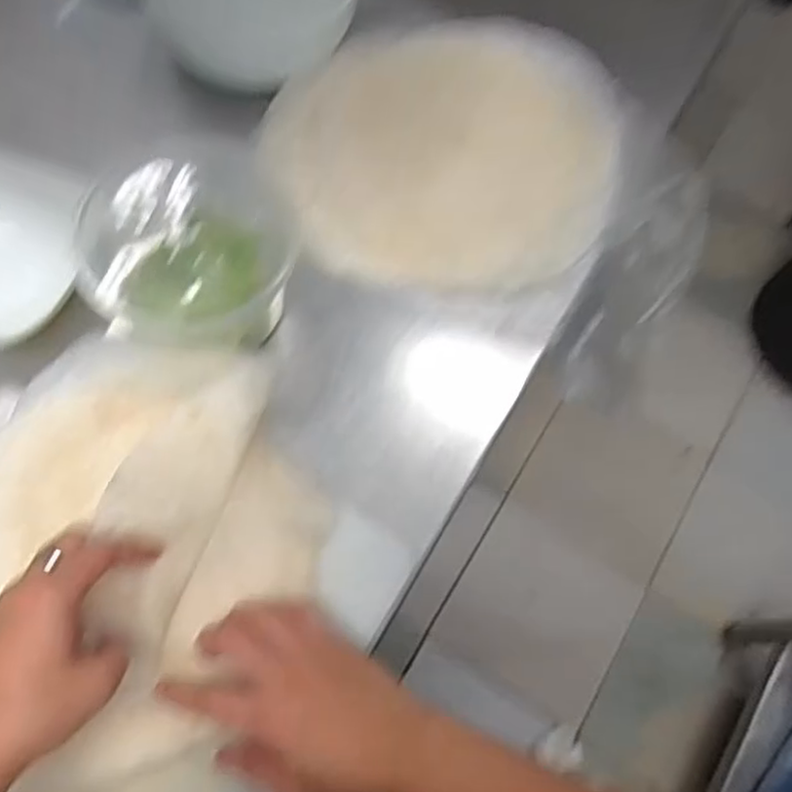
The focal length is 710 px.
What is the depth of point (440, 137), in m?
0.575
